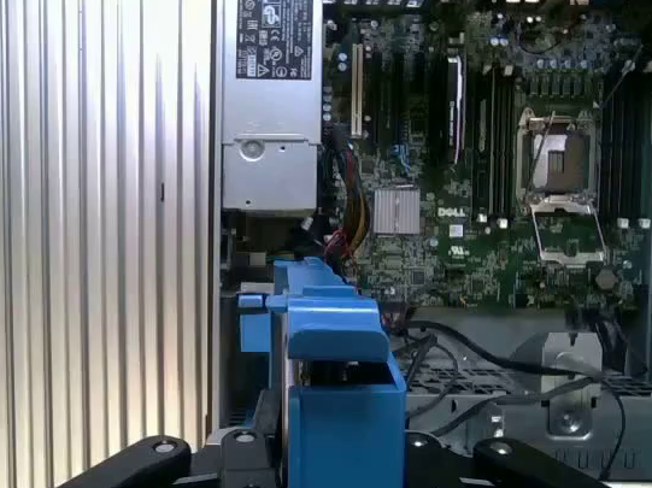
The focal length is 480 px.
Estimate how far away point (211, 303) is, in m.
0.316
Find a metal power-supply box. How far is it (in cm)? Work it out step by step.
Position in the image: (272, 5)
Endpoints: (222, 89), (319, 89)
Apparent size = 319 - 222 = 97 px
Real size: about 6.4 cm
Depth = focal length * real size / apparent size = 480 * 6.4 / 97 = 31.7 cm
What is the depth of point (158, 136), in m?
0.473
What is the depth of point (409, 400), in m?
0.386
